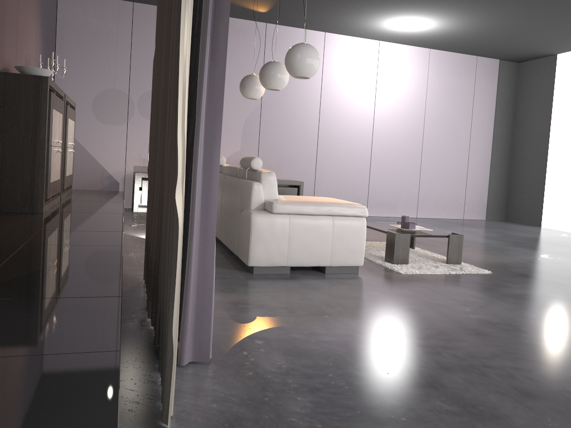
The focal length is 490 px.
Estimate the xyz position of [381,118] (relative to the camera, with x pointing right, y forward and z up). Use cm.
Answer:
(165, 850, 122)

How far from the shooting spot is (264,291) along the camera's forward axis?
3.13 metres

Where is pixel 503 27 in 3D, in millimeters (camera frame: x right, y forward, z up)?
(3176, 7186, 2359)

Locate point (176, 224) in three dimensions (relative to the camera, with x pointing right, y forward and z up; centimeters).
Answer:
(-32, 147, -10)

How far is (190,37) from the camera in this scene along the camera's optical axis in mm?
1495

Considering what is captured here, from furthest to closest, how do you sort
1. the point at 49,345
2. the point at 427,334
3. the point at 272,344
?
the point at 427,334
the point at 272,344
the point at 49,345

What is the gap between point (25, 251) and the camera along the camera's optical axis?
245 cm

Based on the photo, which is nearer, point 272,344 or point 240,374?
point 240,374

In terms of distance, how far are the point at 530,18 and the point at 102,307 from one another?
6.94 m

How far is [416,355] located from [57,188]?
3690mm

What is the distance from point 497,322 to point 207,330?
1.75m

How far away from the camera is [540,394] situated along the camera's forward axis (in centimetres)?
190

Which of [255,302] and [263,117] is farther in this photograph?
[263,117]

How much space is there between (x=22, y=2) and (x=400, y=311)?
4.43m

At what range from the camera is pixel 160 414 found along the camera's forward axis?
1565 mm

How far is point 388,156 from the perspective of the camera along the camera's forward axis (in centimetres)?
859

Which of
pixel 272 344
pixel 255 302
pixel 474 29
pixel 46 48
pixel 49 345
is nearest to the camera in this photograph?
pixel 49 345

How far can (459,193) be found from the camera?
9092mm

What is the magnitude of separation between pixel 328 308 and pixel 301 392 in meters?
1.09

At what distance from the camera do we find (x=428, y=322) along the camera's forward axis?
2717 millimetres

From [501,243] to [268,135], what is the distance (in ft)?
12.3

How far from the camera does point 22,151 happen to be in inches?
151
